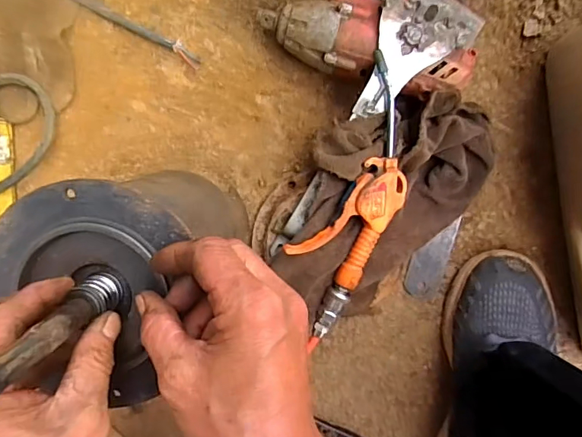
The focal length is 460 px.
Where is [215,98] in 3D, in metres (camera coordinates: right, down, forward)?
(-0.076, -0.120, 0.461)

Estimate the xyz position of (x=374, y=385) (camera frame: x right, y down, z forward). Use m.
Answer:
(0.092, 0.184, 0.511)

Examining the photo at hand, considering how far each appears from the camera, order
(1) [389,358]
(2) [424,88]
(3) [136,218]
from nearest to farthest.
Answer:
1. (3) [136,218]
2. (2) [424,88]
3. (1) [389,358]

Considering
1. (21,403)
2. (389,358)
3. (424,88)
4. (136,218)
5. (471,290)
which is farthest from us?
(389,358)

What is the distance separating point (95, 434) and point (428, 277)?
1.152 feet

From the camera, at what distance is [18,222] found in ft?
0.934

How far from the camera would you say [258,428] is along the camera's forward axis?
8.40 inches

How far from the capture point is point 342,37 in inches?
15.35

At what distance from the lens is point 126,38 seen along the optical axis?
45.2 centimetres

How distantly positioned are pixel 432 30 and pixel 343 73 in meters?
0.080

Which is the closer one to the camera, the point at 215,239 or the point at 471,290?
the point at 215,239

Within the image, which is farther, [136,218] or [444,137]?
[444,137]

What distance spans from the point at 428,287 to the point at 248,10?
0.331 metres

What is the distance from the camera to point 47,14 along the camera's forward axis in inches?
17.21

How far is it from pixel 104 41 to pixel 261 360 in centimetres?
37.4

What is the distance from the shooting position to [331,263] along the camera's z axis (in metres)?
0.432

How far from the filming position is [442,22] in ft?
1.232

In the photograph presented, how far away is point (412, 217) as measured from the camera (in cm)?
44.4

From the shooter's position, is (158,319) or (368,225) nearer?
(158,319)

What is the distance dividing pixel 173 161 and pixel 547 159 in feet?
1.234

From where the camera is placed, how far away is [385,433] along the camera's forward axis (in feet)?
1.700

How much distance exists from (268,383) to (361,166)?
225mm

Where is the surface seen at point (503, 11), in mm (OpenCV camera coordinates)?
(200, -195, 437)
